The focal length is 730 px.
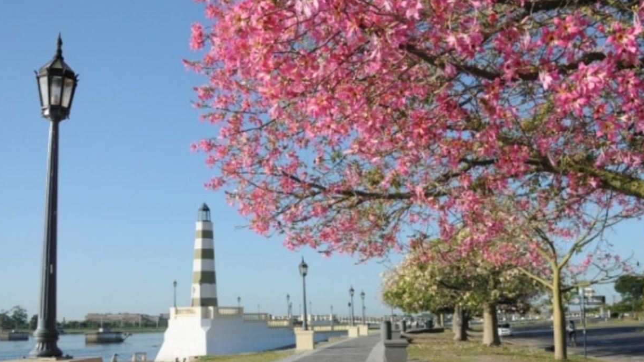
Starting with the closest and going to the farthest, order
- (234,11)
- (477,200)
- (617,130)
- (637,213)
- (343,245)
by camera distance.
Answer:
(234,11) → (617,130) → (477,200) → (343,245) → (637,213)

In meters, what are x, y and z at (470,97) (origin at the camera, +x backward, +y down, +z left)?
(-7.51, -0.87, -1.55)

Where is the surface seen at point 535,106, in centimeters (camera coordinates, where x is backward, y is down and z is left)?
(-821, -85, -243)

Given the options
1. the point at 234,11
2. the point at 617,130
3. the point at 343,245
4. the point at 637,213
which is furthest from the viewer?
the point at 637,213

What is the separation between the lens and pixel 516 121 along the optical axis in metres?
7.35

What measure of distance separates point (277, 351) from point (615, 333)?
28248 mm

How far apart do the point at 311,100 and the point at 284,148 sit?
4.09 metres

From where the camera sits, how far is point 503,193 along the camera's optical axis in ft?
33.6

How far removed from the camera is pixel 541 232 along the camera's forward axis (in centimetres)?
1996

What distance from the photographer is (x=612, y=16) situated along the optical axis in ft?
24.6

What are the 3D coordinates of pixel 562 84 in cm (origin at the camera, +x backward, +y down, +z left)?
(-586, -79, -196)

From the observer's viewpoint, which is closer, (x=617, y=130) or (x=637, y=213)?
(x=617, y=130)

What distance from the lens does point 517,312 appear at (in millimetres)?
38066

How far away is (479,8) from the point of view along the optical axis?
22.6 feet

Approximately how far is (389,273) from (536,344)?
9266mm

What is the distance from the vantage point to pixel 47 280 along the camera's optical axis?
7.68 meters

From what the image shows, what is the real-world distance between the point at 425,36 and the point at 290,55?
1.22 m

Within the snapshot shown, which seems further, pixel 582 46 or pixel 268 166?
pixel 268 166

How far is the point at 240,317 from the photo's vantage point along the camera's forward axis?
191ft

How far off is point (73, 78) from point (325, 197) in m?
3.85

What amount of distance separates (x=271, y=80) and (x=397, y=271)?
1399 inches

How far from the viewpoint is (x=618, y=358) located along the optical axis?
88.2 ft

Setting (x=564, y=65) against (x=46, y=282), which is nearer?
(x=564, y=65)
